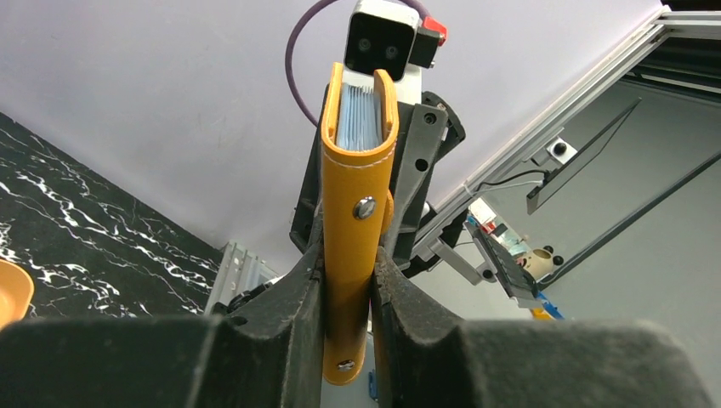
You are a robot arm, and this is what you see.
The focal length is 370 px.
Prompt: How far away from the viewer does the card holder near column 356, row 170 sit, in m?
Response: approx. 0.088 metres

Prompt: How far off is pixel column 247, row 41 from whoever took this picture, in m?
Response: approx. 0.626 metres

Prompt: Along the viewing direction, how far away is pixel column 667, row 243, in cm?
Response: approx. 243.0 centimetres

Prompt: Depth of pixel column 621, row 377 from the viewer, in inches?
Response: approx. 1.2 inches

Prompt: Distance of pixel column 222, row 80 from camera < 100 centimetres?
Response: yes

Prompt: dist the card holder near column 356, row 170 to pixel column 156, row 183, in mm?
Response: approx. 750 millimetres

